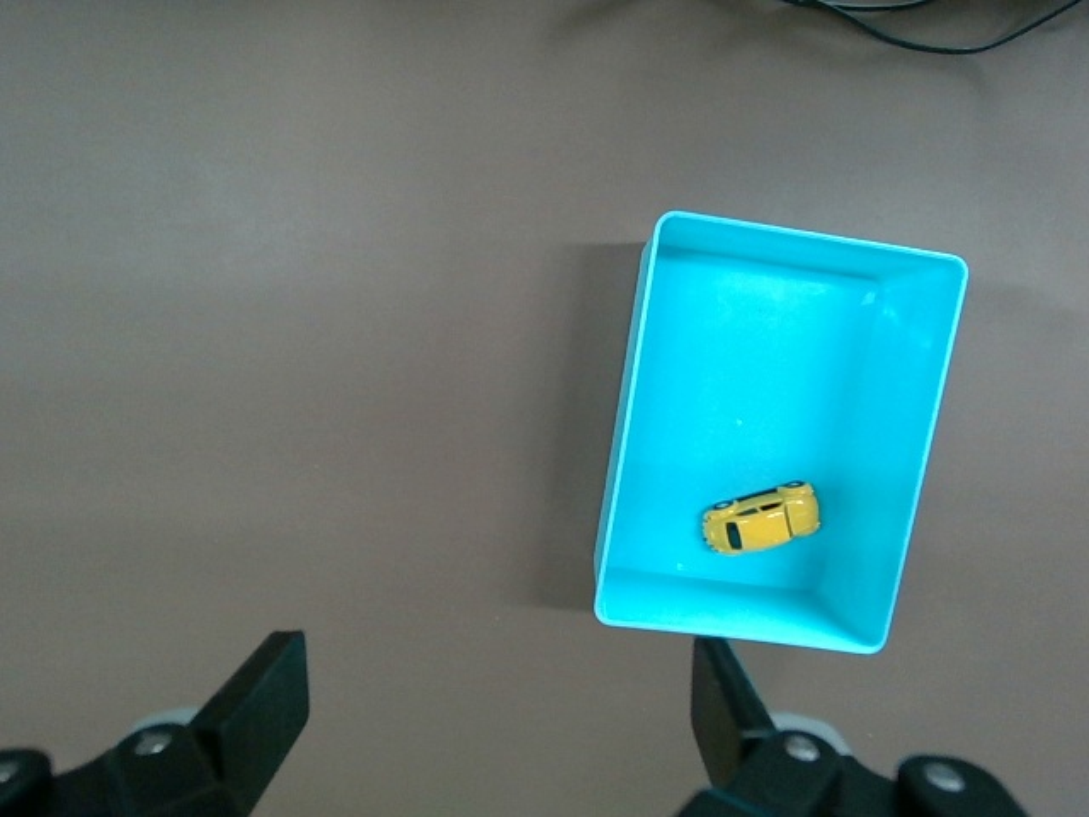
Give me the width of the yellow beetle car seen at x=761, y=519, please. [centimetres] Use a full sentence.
From the image, the width of the yellow beetle car seen at x=761, y=519 is estimated at 4.7 centimetres.
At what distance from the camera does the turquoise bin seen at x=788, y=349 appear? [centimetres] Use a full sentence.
The turquoise bin seen at x=788, y=349 lies at roughly 59.6 centimetres from the camera.
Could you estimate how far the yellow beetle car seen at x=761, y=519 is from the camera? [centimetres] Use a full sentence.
The camera is separated from the yellow beetle car seen at x=761, y=519 by 57.5 centimetres.
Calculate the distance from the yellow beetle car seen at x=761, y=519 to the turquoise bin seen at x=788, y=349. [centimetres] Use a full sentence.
As the crow flies, the yellow beetle car seen at x=761, y=519 to the turquoise bin seen at x=788, y=349 is 15.6 centimetres.
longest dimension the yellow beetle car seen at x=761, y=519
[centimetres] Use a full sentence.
The estimated length of the yellow beetle car seen at x=761, y=519 is 10.2 centimetres.
